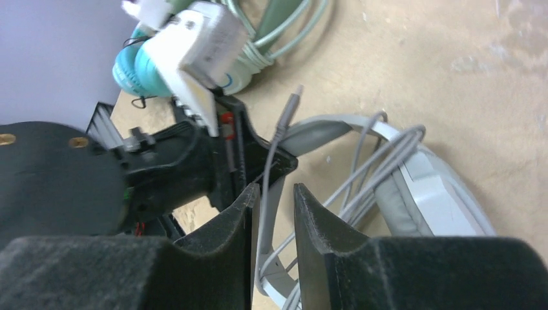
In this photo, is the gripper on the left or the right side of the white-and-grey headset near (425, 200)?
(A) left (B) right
A
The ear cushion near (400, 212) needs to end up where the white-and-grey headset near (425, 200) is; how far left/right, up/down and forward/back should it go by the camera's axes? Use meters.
Right 0.011 m, up 0.009 m, back 0.009 m
